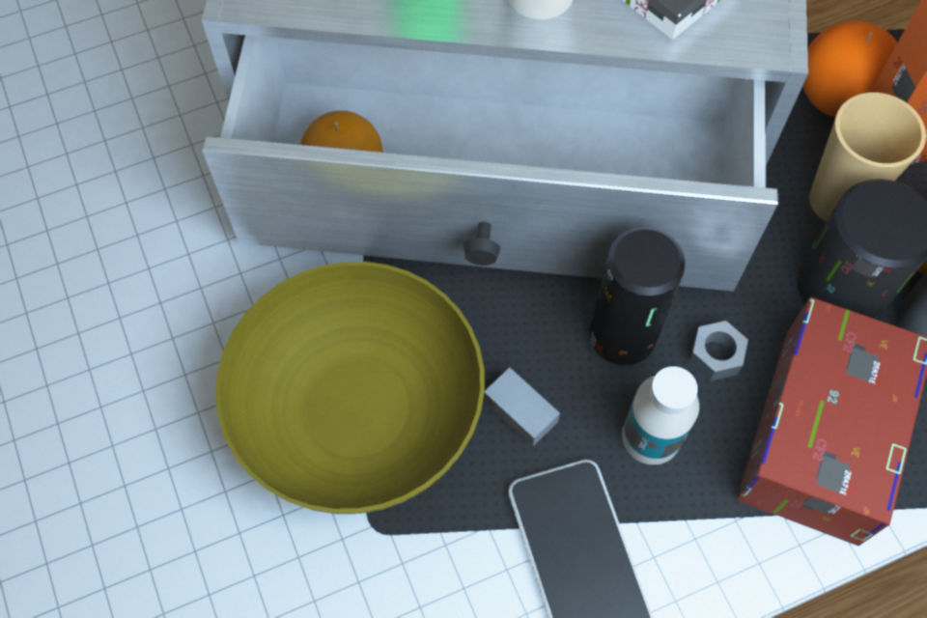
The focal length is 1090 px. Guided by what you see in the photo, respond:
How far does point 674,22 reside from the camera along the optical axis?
0.768m

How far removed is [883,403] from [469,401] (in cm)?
29.4

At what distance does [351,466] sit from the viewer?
2.677 ft

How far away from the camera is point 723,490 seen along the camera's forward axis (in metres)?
0.813

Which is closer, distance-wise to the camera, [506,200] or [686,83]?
[506,200]

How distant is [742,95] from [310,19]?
0.341m

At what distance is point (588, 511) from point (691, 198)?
0.239 meters

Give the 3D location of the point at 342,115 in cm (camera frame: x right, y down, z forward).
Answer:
(-9.7, -15.4, 86.8)

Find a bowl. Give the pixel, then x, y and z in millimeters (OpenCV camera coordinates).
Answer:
(350,387), at (-88, 61, 844)

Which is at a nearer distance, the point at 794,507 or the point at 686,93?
the point at 794,507

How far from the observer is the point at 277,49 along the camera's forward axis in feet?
2.987

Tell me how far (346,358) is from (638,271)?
0.815ft

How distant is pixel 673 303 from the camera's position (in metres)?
0.878

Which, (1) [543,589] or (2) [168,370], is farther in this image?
(2) [168,370]

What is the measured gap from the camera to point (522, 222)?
805mm

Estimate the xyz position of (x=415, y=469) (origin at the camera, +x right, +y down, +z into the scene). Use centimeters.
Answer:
(-3.5, 11.8, 80.1)

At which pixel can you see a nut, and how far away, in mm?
[725,338], 853 mm

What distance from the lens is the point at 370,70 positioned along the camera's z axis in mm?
923

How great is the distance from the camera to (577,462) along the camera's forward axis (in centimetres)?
81.5
